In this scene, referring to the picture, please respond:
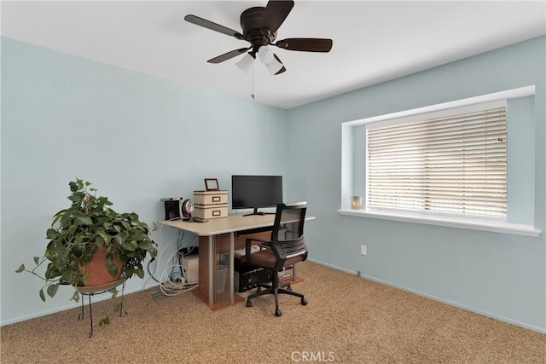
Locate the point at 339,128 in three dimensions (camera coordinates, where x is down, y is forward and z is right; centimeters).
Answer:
(-75, 364, 94)

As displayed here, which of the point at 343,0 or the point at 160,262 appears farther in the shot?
the point at 160,262

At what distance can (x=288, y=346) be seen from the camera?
196 centimetres

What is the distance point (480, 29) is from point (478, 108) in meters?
0.88

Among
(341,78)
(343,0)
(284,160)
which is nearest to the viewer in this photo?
(343,0)

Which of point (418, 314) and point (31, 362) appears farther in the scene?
point (418, 314)

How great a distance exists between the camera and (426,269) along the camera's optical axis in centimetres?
281

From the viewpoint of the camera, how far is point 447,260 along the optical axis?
8.76 ft

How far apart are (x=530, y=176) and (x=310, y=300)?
2348mm

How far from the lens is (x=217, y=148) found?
3.57 metres

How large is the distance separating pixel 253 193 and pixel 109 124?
5.86 ft

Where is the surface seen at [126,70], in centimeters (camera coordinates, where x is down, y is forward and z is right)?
(-120, 281, -158)

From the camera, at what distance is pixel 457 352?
1.91 metres

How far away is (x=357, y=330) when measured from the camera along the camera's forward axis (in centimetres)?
217

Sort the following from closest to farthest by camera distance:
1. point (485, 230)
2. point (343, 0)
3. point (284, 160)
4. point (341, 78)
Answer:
point (343, 0) < point (485, 230) < point (341, 78) < point (284, 160)

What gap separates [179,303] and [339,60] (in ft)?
9.58

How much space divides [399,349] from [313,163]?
8.52ft

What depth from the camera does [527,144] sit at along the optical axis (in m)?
2.35

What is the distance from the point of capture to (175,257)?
3.17 m

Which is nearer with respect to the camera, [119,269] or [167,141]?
[119,269]

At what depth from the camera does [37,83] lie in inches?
92.2

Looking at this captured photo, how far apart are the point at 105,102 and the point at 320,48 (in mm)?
2234

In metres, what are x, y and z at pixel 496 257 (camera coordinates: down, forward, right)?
(0.69, 2.38, 2.04)
